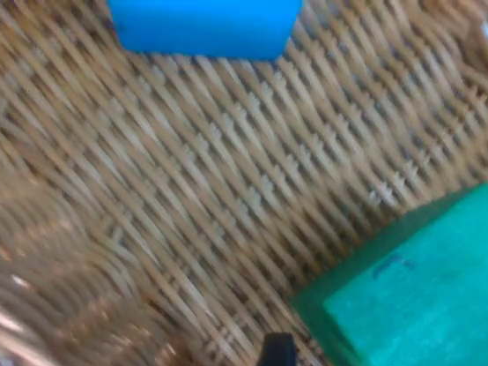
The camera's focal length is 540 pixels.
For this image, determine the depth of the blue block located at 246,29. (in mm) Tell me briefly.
Approximately 152 mm.
